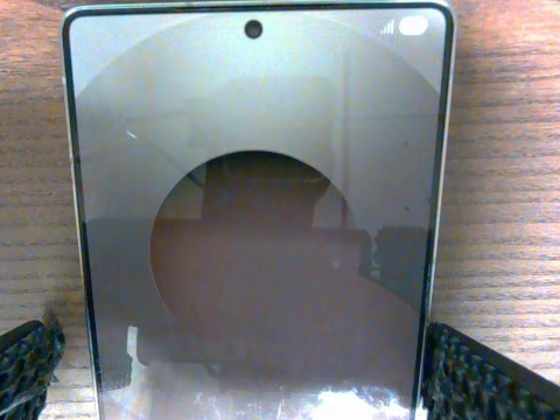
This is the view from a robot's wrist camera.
Starting from the current fingertip position, how should the arm move in the gripper frame to reach the phone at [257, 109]? Use inches. Answer: 0.2 inches to the right, then 2.2 inches up, then 0.5 inches forward
